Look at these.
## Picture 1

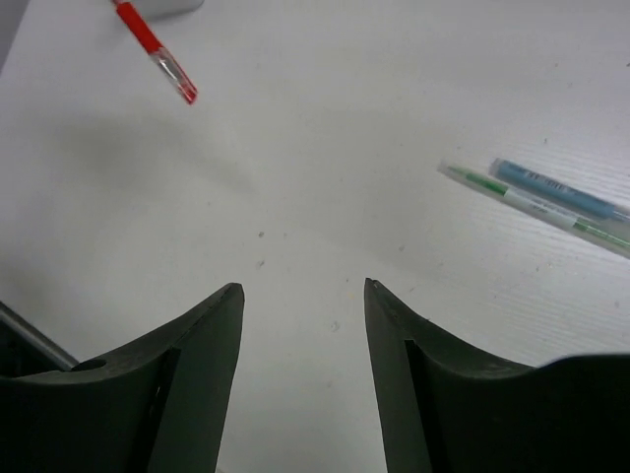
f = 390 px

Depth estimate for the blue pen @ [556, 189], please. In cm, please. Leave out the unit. 26.4
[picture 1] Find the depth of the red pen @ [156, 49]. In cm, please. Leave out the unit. 22.5
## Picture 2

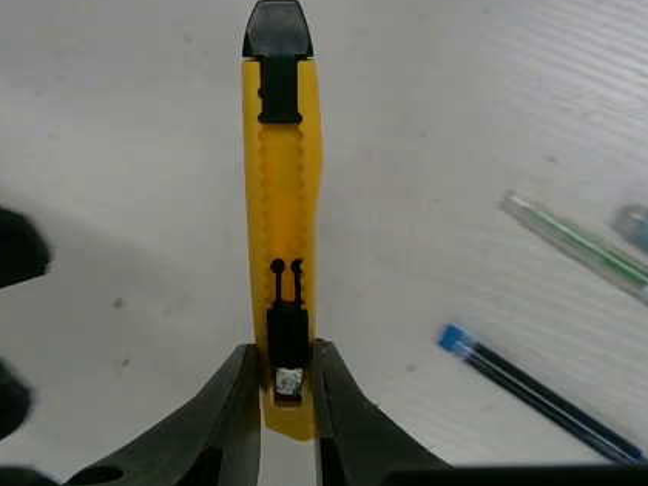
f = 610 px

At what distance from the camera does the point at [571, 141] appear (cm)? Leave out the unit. 21.1
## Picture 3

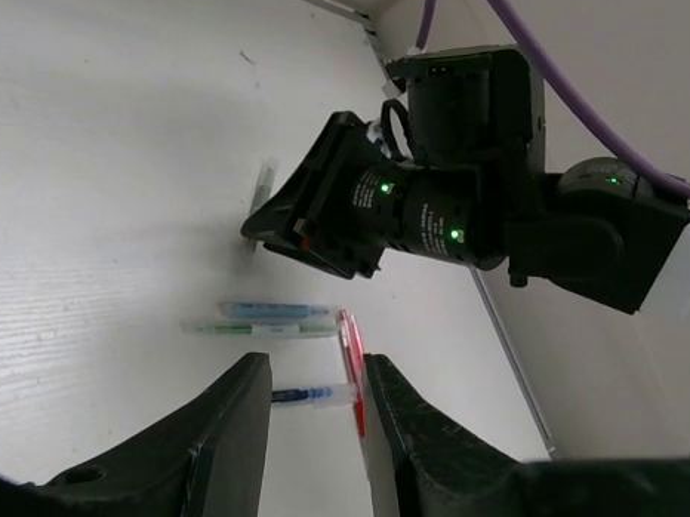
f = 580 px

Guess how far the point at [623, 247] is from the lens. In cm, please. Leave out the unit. 28.6
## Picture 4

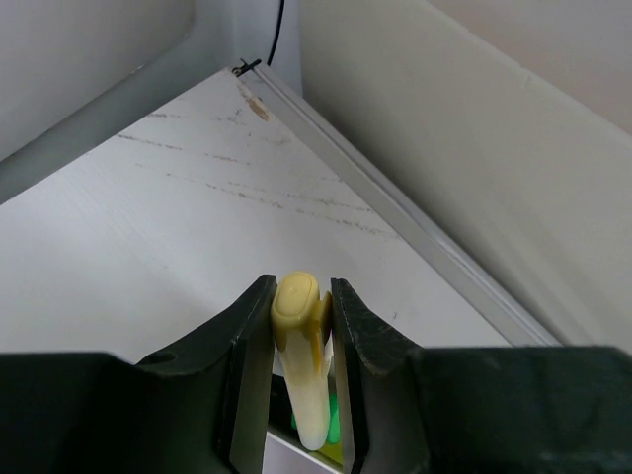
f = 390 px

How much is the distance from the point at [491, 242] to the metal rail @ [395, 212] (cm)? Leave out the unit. 9.4
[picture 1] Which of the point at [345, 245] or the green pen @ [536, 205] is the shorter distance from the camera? green pen @ [536, 205]
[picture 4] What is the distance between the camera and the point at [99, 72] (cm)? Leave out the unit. 38.0
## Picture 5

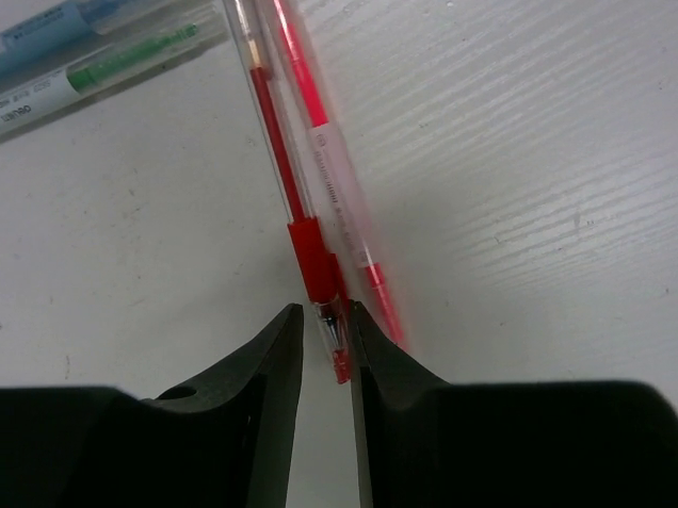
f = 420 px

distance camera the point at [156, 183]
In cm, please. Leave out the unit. 15.1
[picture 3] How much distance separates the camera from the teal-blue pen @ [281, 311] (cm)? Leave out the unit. 46.1
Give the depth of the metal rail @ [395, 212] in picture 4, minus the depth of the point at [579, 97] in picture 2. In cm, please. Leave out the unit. 18.1
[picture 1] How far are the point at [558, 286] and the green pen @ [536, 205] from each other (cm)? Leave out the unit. 5.8
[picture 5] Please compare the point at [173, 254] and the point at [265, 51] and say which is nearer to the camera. point at [265, 51]
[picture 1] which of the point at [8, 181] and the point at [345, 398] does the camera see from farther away point at [8, 181]
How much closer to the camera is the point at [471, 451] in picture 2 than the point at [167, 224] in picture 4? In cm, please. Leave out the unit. 10.2
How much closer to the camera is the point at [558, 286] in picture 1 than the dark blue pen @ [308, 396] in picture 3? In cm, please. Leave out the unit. 18.1
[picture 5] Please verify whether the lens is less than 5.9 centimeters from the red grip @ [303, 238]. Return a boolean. false
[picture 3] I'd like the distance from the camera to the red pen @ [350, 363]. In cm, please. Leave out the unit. 50.0
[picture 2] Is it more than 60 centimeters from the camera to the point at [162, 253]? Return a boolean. false
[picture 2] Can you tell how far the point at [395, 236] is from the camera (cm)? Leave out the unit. 22.9
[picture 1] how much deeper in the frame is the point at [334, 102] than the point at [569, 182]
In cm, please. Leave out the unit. 8.1
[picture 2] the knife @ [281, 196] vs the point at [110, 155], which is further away point at [110, 155]
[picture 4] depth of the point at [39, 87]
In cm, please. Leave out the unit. 34.0
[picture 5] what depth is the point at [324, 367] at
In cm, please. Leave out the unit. 17.0
